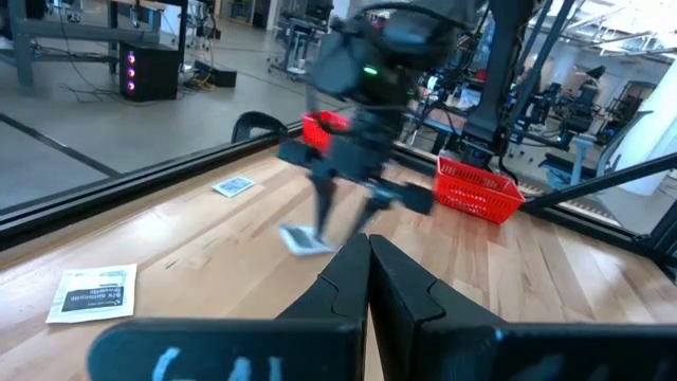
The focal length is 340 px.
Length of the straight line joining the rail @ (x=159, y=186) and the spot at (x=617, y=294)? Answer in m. About 0.643 meters.
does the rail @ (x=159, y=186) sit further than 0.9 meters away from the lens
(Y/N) N
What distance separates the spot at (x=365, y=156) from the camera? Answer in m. Estimated at 0.345 meters.
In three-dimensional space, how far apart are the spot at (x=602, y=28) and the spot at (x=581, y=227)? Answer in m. Estimated: 3.611 meters.
